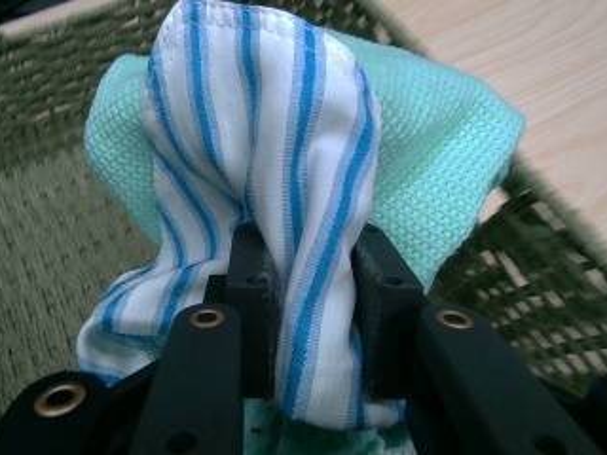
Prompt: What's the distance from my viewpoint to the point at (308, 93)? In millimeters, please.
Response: Approximately 87 millimetres

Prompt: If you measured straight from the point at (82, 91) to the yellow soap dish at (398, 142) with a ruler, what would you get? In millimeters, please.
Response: I'd need a view that shows the yellow soap dish, and this one doesn't.

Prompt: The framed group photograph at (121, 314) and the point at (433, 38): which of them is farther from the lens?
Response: This image doesn't seem to have a framed group photograph in it.

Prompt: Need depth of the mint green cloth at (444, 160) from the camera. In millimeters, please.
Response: Approximately 114 millimetres

